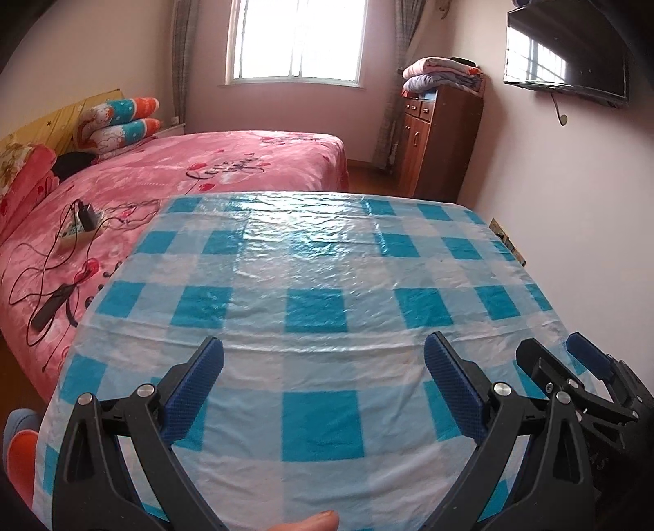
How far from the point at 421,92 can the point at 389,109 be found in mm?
783

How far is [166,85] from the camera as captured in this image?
6.028 ft

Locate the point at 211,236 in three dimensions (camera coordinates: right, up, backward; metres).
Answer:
(-0.153, 0.042, -0.319)

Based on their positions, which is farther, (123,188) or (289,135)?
(289,135)

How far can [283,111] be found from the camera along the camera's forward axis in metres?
2.14

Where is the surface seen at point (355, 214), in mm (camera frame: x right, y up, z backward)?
(51, 84, -390)

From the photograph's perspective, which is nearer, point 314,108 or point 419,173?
point 419,173

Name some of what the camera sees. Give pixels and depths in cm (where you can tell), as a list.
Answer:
- pink bed (229, 171): 76.4 cm
- window (294, 36)
- blue-checked tablecloth (327, 261): 29.5 cm

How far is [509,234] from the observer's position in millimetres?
863

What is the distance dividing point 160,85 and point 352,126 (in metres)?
2.22

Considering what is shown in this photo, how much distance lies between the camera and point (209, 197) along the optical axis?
1.346 feet

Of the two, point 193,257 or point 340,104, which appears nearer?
point 193,257

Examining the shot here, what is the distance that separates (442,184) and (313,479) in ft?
5.29

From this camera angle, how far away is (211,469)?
11.4 centimetres

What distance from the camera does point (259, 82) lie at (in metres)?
1.96

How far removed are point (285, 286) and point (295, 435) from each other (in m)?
0.15

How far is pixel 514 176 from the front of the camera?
82.7cm

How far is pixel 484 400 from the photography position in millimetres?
60
